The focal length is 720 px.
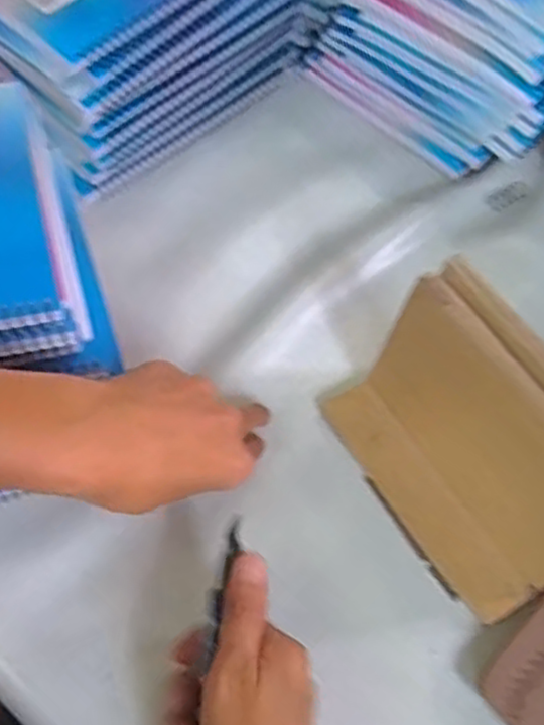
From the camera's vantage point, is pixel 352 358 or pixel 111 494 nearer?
pixel 111 494

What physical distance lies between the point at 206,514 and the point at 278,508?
0.136ft

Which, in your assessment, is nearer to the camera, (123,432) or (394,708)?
(123,432)

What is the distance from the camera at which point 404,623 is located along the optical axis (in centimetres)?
39.2

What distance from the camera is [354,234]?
527 millimetres

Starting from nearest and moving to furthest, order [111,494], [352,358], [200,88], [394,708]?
[111,494] < [394,708] < [352,358] < [200,88]

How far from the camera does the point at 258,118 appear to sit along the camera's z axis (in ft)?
1.87

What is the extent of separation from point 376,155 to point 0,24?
0.27 meters

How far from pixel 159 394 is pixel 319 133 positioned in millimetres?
320

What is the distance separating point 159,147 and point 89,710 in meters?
0.38

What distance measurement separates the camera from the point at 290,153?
1.826 ft

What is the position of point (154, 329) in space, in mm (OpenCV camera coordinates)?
(-76, -19, 465)

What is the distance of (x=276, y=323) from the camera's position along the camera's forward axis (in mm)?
480

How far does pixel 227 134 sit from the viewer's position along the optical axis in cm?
56.1

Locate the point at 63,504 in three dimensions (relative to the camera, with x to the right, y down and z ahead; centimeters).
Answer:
(-11.7, 8.0, 39.0)

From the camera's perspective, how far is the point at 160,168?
0.54m

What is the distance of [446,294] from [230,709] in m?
0.22

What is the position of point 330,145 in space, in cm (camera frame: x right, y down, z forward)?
(4.2, -15.8, 56.7)

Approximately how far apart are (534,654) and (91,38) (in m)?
0.42

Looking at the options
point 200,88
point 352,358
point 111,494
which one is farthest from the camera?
point 200,88

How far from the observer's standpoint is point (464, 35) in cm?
52.4

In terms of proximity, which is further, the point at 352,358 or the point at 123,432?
the point at 352,358

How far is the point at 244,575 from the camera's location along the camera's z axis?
1.034 feet
